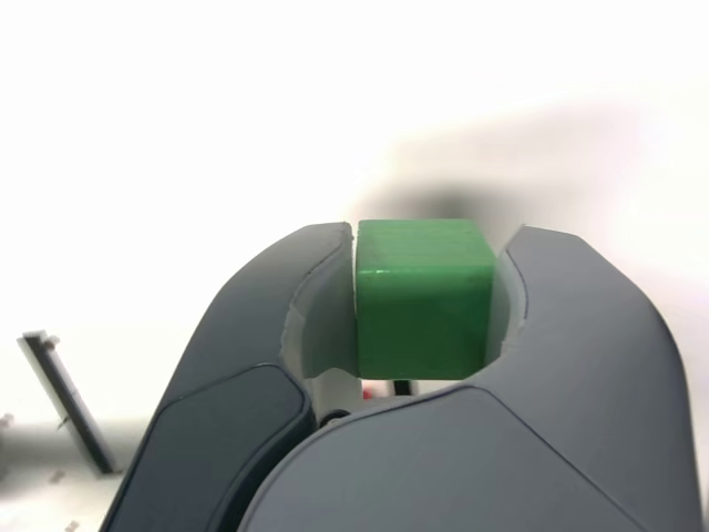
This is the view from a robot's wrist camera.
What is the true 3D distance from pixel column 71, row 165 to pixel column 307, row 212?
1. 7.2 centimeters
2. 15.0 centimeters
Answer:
2
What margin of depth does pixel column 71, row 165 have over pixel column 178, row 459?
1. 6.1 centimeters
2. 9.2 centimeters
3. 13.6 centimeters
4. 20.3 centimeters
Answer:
4
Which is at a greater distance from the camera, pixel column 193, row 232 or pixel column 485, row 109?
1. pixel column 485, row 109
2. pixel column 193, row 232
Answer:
2
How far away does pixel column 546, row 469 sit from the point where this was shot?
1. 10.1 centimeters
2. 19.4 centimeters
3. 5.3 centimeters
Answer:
3
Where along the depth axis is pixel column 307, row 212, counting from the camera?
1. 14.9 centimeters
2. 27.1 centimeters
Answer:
2
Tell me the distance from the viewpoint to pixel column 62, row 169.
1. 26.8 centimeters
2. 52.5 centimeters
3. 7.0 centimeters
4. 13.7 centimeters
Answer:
1
